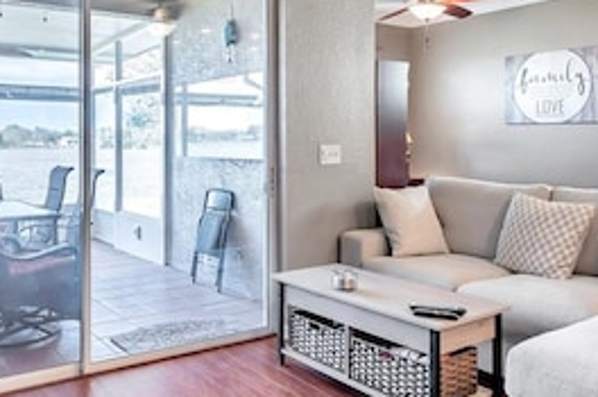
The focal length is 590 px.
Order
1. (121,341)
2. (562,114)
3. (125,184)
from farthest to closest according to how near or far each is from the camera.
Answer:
(562,114), (125,184), (121,341)

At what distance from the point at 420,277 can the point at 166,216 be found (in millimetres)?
2065

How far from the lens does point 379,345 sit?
9.46 feet

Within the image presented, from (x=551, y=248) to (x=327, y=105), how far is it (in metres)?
1.52

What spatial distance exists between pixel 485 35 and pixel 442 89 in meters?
0.81

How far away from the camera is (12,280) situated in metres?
2.89

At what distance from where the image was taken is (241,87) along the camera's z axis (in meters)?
3.99

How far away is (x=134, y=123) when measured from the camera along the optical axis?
13.3ft

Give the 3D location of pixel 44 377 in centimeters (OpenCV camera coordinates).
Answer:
(-128, 88, 290)

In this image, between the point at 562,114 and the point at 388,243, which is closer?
the point at 388,243

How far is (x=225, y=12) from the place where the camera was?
408 cm

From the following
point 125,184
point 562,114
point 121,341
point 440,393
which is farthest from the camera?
point 562,114

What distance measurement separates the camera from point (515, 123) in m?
6.65

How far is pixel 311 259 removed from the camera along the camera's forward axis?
3890 mm

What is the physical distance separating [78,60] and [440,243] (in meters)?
2.55

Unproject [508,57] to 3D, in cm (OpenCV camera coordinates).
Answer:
(221, -155, 667)

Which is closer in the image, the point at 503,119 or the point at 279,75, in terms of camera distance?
the point at 279,75

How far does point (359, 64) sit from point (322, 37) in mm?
367

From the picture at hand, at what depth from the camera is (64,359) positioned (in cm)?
302

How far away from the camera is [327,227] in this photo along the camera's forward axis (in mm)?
3962

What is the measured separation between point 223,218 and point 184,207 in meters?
0.39

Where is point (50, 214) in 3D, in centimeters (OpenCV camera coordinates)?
(-130, 8, 296)

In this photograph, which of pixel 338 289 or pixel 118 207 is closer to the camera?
pixel 338 289
